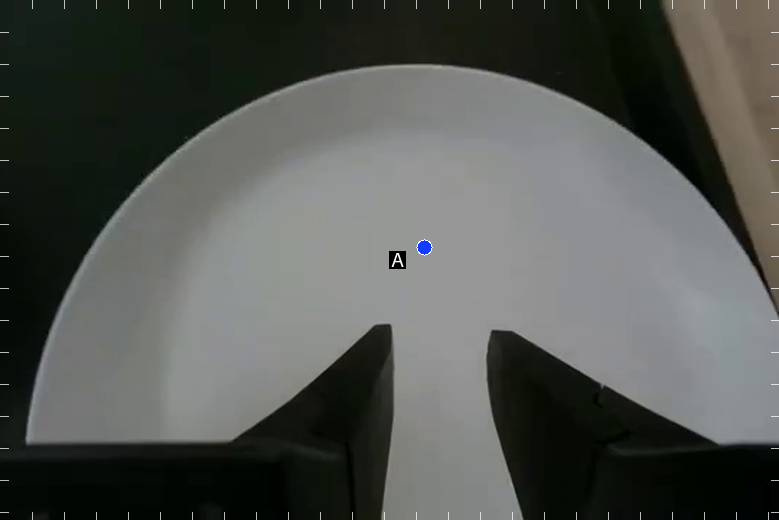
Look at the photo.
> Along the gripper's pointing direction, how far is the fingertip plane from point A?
9.9 cm
